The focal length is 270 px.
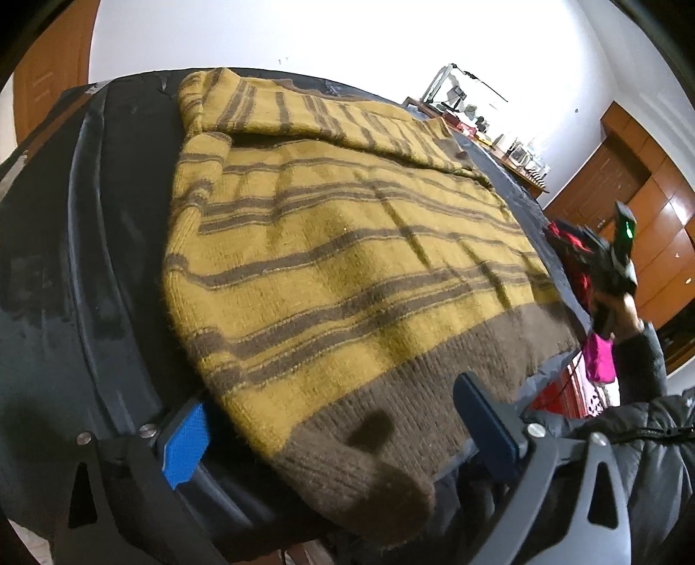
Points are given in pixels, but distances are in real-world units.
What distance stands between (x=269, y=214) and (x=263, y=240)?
26mm

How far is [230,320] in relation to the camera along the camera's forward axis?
0.135 metres

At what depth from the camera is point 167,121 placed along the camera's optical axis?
212 mm

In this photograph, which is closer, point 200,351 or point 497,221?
point 200,351

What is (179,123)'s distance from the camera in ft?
0.711

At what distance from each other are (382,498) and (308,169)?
0.241 metres

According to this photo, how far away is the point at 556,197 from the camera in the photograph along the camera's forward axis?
2855 millimetres

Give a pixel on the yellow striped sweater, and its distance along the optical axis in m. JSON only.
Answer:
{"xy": [356, 261], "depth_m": 0.176}

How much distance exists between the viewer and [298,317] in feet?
0.490

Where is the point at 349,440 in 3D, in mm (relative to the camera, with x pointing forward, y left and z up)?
(124, -3, -72)

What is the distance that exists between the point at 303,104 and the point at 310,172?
0.163m

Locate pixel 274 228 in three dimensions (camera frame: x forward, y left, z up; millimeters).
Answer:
(177, 47, 48)

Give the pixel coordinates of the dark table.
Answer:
(87, 261)

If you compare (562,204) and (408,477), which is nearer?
(408,477)

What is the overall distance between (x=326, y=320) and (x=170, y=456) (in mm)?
110

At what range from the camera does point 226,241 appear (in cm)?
15.9

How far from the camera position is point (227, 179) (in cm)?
18.6

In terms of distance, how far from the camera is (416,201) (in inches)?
9.68
